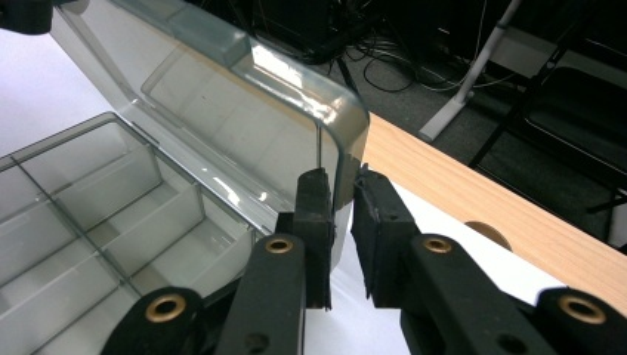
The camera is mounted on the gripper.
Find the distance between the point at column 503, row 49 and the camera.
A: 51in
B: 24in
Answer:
A
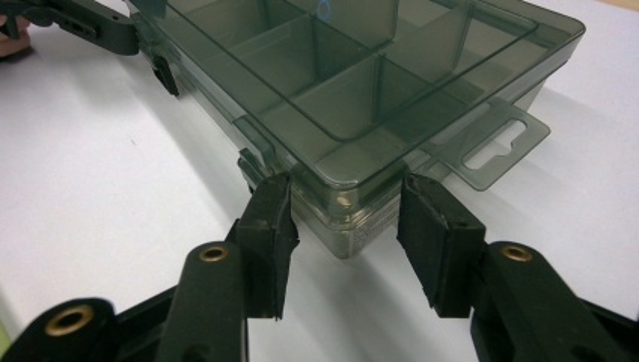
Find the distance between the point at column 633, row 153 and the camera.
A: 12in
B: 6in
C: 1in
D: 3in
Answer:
B
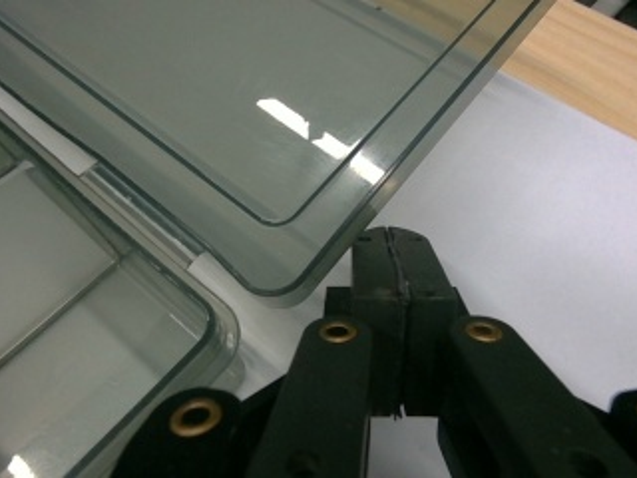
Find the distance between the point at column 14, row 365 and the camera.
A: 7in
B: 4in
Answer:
B
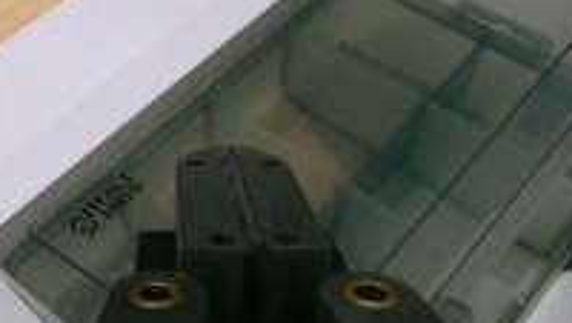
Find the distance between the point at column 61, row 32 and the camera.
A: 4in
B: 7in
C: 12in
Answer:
C
